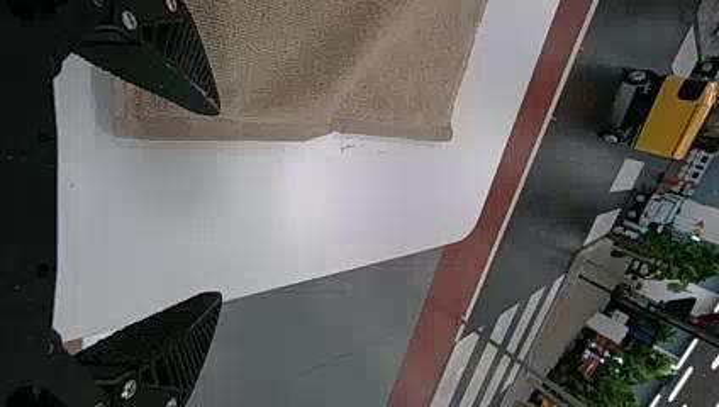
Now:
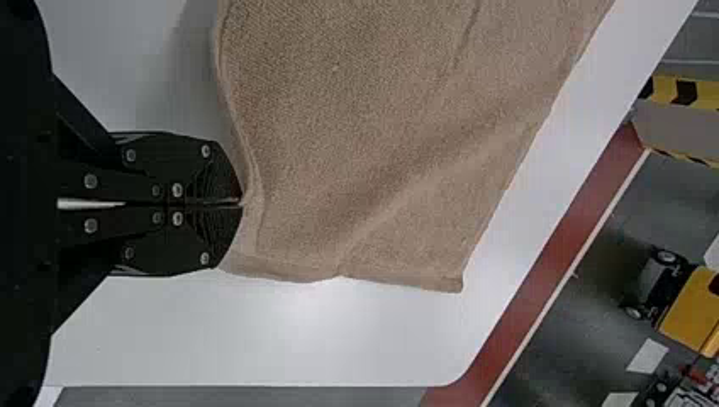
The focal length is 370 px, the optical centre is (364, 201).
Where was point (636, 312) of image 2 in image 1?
[613, 137]
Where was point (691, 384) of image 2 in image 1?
[665, 187]
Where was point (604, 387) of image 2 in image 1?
[592, 211]
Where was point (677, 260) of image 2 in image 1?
[647, 76]
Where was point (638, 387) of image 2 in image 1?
[621, 203]
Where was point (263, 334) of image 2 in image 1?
[297, 237]
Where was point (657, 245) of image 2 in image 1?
[627, 66]
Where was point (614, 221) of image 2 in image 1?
[583, 55]
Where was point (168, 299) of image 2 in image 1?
[207, 228]
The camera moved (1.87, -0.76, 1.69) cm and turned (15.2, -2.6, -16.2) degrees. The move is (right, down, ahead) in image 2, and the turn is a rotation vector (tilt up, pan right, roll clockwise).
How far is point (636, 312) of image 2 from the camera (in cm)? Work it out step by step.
Same point in image 1: (613, 137)
Lens distortion: small
Without the rotation = (613, 137) rotated by (-15.2, 2.6, 16.2) degrees = (636, 312)
Parallax in x = 636 - 636 = 0 px, too small to triangulate
Estimated depth ≈ 369.0 cm
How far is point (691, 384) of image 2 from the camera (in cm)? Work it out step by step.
Same point in image 1: (665, 187)
Lens distortion: small
Without the rotation = (665, 187) rotated by (-15.2, 2.6, 16.2) degrees = (689, 384)
Parallax in x = 689 - 691 = -2 px, too small to triangulate
Estimated depth ≈ 753.8 cm
